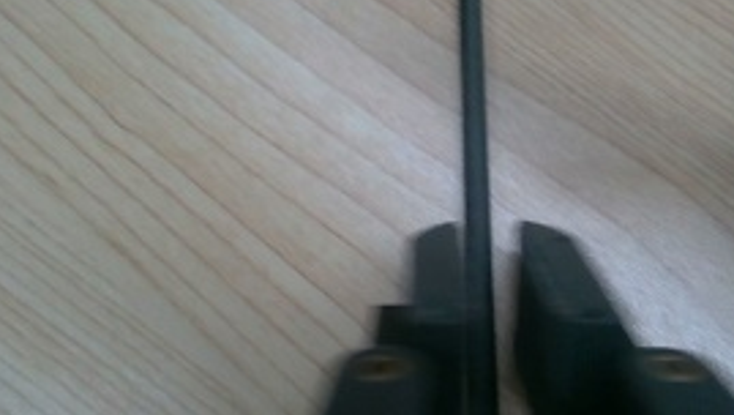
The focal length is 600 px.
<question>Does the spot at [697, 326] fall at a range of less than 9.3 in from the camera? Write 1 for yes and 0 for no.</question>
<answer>1</answer>
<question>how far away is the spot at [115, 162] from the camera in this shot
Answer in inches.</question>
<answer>5.2</answer>
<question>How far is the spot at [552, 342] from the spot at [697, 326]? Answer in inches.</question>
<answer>2.0</answer>
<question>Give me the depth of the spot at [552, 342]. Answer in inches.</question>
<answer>2.7</answer>
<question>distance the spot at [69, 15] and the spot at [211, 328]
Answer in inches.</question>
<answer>3.2</answer>
